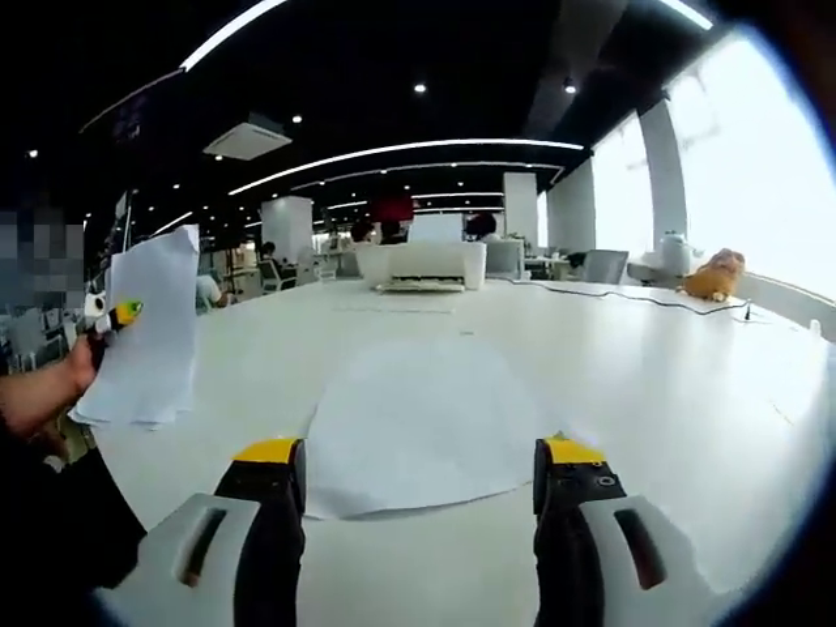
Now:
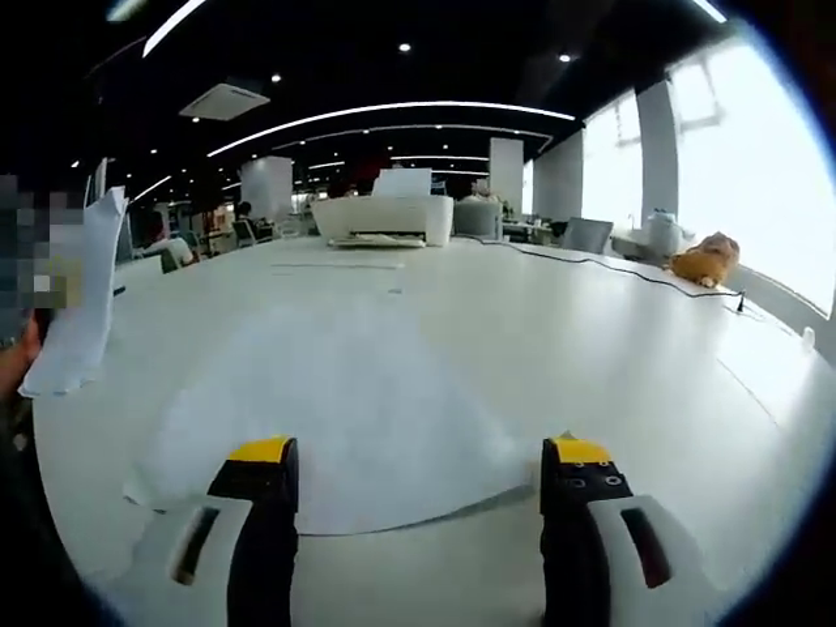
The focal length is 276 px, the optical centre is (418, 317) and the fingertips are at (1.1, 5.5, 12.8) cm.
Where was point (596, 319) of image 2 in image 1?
[622, 345]
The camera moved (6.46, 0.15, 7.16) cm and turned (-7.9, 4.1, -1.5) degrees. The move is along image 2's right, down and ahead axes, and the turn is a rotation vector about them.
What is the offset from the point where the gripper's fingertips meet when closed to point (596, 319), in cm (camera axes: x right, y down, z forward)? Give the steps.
In image 1: (622, 345)
Lens distortion: too large to triangulate
Estimated depth ≈ 28.0 cm
Right of the camera ≈ 21.2 cm
Down from the camera ≈ 0.2 cm
From the fingertips = (right, down, depth) - fingertips = (21.2, 0.2, 28.0) - (1.1, 5.5, 12.8) = (20.1, -5.3, 15.2) cm
Between the fingers? no
